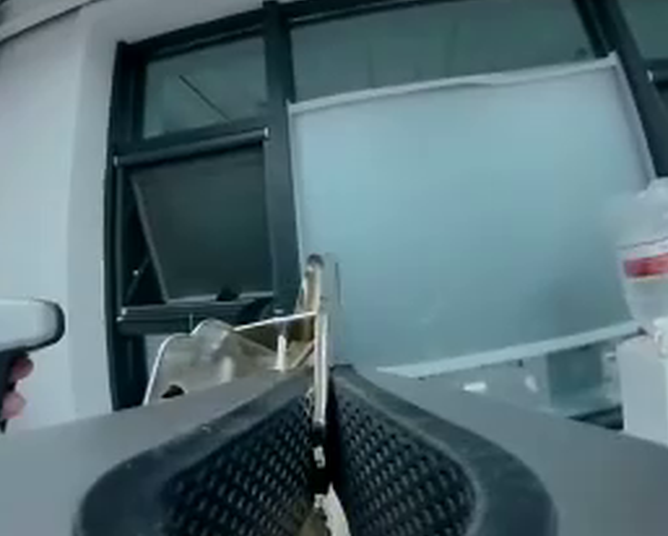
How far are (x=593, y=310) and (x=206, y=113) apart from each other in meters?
2.054

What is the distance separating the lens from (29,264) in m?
1.537

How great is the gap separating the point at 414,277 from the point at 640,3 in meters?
1.932

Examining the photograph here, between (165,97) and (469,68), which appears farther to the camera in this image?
(165,97)

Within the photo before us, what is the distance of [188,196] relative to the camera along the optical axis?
71.77 inches

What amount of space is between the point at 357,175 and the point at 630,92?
4.381 feet

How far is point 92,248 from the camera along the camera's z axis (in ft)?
5.477

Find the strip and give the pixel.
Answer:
(315,295)

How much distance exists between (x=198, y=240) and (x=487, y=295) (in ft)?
4.349

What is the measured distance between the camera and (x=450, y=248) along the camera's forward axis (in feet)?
5.320

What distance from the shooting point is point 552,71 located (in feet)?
4.990

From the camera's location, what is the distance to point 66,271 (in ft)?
4.955

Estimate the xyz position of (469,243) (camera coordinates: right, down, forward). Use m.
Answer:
(0.566, -0.090, 1.609)

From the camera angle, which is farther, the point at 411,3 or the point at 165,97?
the point at 165,97

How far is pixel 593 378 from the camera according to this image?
1.786 meters

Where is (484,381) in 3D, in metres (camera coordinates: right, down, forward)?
(0.712, 0.560, 1.853)

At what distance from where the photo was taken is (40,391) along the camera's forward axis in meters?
1.505

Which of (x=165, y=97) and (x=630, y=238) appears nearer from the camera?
(x=630, y=238)
